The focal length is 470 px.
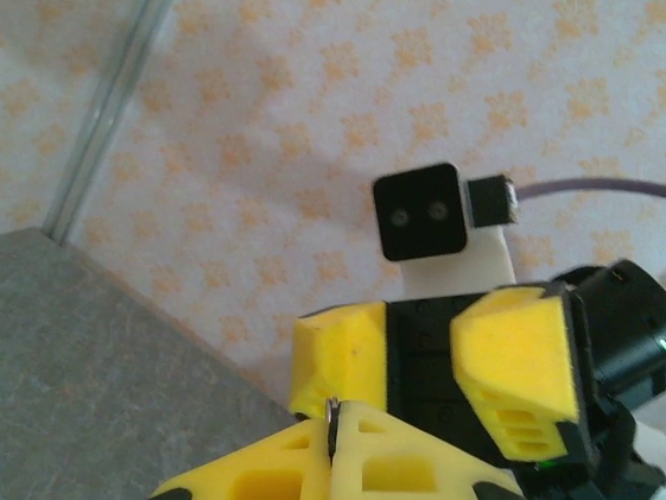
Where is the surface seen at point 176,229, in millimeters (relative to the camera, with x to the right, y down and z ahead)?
(-250, -32, 741)

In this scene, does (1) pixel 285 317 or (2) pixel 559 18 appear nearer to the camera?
(2) pixel 559 18

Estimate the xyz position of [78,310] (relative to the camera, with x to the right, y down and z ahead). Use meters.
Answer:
(-0.356, 0.085, 0.645)

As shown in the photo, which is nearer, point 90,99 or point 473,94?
point 473,94

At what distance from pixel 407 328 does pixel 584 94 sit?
1.656 feet

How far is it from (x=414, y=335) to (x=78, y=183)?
704mm

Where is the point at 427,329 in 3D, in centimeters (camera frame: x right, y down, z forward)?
(4.2, 3.5, 20.5)

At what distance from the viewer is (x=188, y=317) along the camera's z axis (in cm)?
76.9

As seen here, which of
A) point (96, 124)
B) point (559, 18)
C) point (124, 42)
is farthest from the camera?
point (96, 124)

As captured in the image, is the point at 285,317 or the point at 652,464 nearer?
the point at 652,464

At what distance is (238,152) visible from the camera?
69.1cm

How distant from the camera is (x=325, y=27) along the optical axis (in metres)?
0.623

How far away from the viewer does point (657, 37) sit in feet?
1.769

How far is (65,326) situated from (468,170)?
1.879 ft

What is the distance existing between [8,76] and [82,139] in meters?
0.172

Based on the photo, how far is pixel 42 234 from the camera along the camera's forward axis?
73.4 centimetres

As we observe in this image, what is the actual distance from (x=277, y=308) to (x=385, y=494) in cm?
67.6

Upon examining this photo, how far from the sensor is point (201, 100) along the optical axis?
686mm

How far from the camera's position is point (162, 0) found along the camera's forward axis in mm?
652

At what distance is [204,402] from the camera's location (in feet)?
2.091

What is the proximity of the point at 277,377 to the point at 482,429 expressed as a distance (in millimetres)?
605

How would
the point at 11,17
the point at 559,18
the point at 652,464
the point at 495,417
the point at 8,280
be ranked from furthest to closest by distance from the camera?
1. the point at 8,280
2. the point at 559,18
3. the point at 11,17
4. the point at 652,464
5. the point at 495,417

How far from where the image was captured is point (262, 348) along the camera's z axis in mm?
748
